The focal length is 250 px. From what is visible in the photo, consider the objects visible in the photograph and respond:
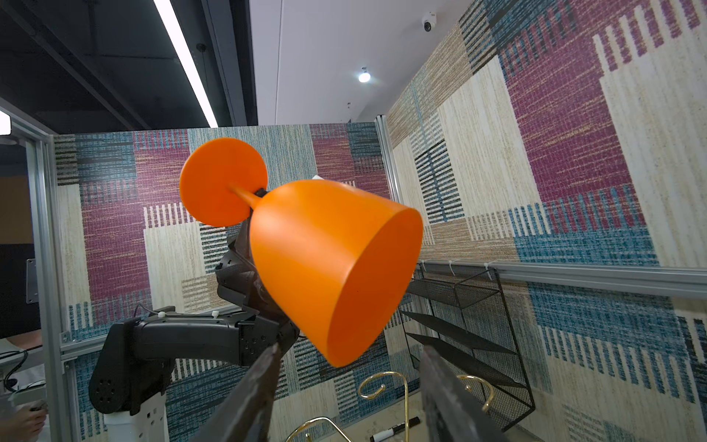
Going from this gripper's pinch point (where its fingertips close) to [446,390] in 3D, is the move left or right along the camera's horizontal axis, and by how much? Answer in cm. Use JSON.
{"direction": "right", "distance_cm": 2.9}

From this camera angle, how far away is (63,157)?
26.65 inches

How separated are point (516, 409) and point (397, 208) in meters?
0.711

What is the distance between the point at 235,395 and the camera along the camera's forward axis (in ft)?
0.224

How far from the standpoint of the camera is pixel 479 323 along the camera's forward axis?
71.1 centimetres

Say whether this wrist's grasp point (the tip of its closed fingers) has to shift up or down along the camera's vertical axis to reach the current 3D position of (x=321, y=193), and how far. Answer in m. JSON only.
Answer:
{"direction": "up", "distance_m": 0.062}

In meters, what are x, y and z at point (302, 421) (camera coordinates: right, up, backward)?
(-0.147, -0.598, -0.780)

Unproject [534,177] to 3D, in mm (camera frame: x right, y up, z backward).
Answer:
(371, 76, -498)

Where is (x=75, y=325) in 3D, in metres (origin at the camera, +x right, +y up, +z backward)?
(-0.709, -0.258, -0.640)

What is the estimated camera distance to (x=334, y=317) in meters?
0.100

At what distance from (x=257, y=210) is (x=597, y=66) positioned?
538 millimetres

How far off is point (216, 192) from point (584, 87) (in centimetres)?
55.6

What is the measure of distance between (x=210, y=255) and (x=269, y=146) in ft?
1.261

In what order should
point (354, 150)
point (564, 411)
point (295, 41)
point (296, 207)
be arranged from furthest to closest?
point (295, 41) > point (354, 150) > point (564, 411) > point (296, 207)

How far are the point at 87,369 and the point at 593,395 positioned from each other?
1.144 metres

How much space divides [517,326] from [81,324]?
1107mm

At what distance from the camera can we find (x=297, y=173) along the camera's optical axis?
87.8cm

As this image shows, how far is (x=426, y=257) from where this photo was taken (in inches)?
34.97

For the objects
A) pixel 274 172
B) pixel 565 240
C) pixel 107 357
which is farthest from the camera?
pixel 274 172

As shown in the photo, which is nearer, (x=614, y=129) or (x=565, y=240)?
(x=614, y=129)

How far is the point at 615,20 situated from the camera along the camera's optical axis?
13.99 inches

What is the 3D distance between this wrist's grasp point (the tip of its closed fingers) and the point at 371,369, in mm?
897

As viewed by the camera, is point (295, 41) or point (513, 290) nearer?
point (513, 290)

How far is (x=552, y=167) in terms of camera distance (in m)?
0.466

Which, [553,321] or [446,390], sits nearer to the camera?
[446,390]

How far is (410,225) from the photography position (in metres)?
0.126

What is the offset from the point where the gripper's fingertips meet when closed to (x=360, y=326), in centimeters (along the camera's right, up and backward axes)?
(0.7, 0.0, -3.0)
